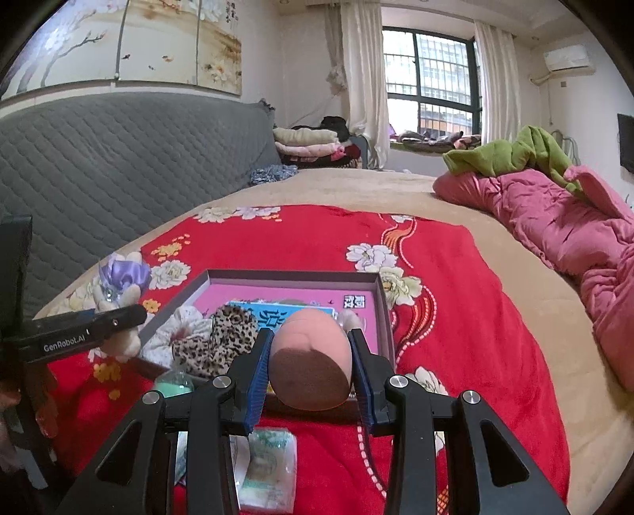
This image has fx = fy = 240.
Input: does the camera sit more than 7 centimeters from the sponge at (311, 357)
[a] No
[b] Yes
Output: b
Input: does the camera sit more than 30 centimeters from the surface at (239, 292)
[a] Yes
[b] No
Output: a
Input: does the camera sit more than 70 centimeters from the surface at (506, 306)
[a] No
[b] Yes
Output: a
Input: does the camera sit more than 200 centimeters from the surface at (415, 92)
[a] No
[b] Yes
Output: b
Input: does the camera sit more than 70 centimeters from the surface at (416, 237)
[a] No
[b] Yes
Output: a
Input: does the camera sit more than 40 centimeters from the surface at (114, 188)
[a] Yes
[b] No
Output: a
